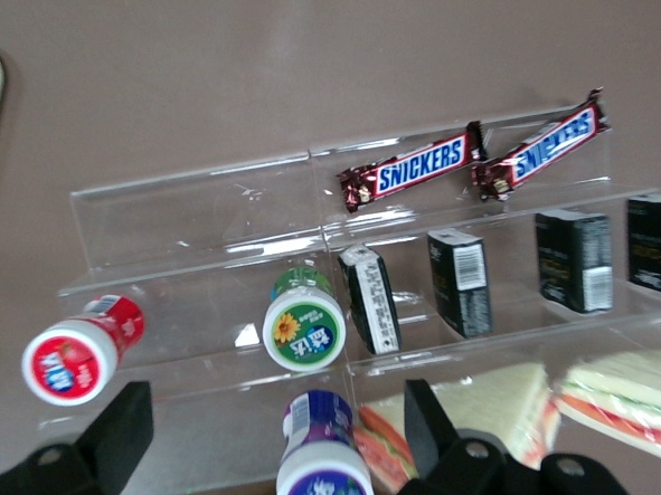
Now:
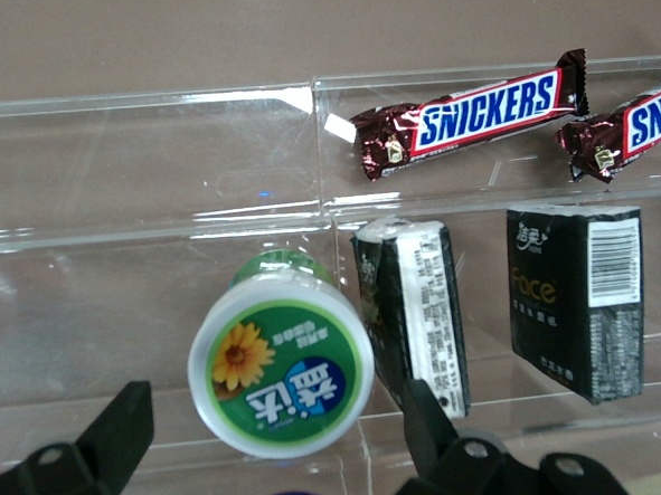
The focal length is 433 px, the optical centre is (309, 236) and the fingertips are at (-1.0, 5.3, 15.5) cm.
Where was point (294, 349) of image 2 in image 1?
[308, 323]
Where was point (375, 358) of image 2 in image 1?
[348, 323]
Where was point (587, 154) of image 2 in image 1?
[490, 185]
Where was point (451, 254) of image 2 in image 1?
[385, 270]
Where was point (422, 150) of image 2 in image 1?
[381, 193]
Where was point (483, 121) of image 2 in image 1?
[418, 172]
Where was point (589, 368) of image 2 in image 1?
[462, 321]
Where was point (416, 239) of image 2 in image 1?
[365, 264]
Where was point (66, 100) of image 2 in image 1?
[155, 178]
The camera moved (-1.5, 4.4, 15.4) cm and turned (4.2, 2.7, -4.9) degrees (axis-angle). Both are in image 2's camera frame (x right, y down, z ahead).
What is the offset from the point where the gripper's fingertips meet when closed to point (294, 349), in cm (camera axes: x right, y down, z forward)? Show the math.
Match in image 1: (308, 323)
Lens distortion: small, but the parallax is too slight for a reliable depth
Estimated depth ≈ 12.5 cm
Right of the camera = (x - centre x) · depth / focal length = (294 - 309) · 12.5 / 433 = -0.4 cm
Down from the camera = (y - centre y) · depth / focal length = (349 - 236) · 12.5 / 433 = 3.3 cm
Offset = (right, down, depth) - fingertips = (-0.4, 3.3, 12.5) - (-1.0, 5.3, 15.5) = (0.6, -2.0, -3.0) cm
Is that point where the fingertips would close? no
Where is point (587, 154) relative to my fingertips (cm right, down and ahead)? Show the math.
Match in image 1: (490, 185)
Lens distortion: small
With the camera's turn undone = (490, 185) rotated by (-4.2, -2.7, 4.9) degrees = (468, 232)
Shift in x = 468 - 587 = -119 px
Pixels from centre = 468 - 309 = 159 px
Depth = (focal length · move right - pixels from centre · move ahead) / shift = (433 · (-1.5) - 159 · 15.4) / (-119) = (-649.5 - 2448.6) / (-119) = -3098.1 / (-119) = 26.0 cm
Right of the camera ≈ 16.9 cm
Down from the camera ≈ -5.0 cm
Offset = (right, down, depth) - fingertips = (16.9, -5.0, 26.0) - (-1.0, 5.3, 15.5) = (17.9, -10.3, 10.5) cm
Is that point where the fingertips would close? no
